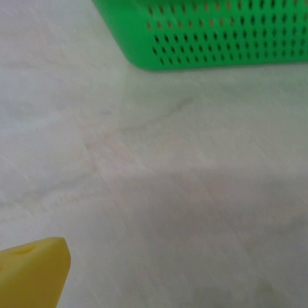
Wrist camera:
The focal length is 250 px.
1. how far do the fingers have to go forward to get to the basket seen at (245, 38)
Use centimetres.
14.7 centimetres
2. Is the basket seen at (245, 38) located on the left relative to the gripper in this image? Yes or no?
No
